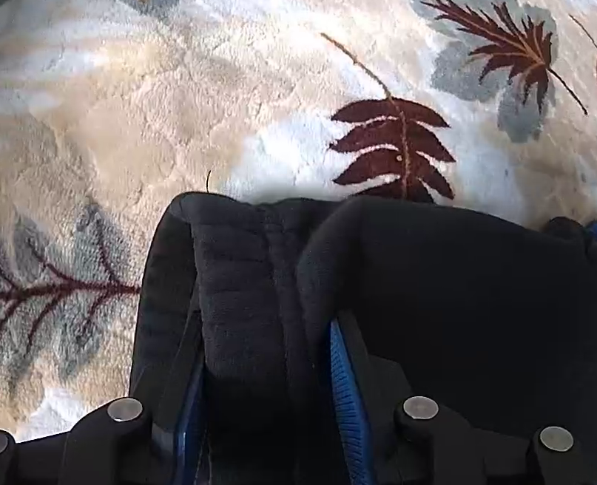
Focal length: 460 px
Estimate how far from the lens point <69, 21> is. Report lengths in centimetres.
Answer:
About 14.8 centimeters
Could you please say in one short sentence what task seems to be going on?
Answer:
The gripper seems to be grasping or handling a piece of dark cloth, perhaps to fold it.
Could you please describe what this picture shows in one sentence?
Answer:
A black gripper with blue pads is at a piece of dark fabric, possibly a garment, lying on a cream, fuzzy blanket with a brown and grey leaf pattern.
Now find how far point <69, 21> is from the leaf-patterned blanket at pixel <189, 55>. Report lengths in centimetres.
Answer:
About 5.2 centimeters
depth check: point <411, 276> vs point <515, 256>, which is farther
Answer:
Point <515, 256>
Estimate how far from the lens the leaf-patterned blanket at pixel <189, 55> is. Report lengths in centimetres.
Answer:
About 16.3 centimeters
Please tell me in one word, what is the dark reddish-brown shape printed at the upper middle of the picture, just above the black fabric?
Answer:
Leaf
